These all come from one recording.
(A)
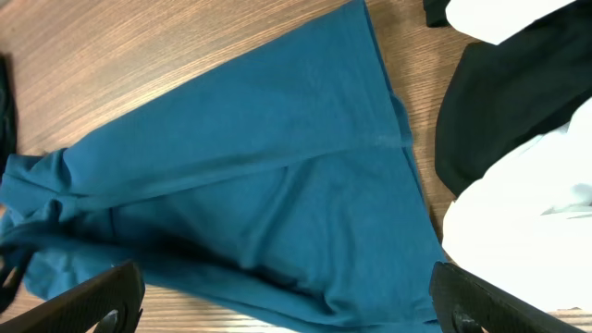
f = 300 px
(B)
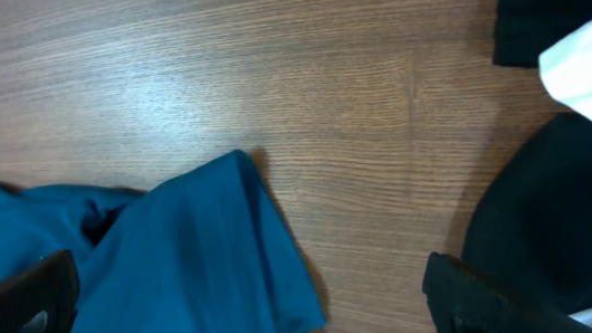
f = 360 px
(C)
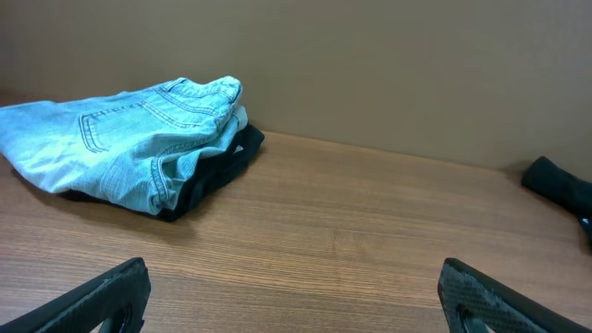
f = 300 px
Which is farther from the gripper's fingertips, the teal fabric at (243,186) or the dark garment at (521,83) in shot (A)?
The teal fabric.
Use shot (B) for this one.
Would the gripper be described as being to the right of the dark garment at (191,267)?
Yes.
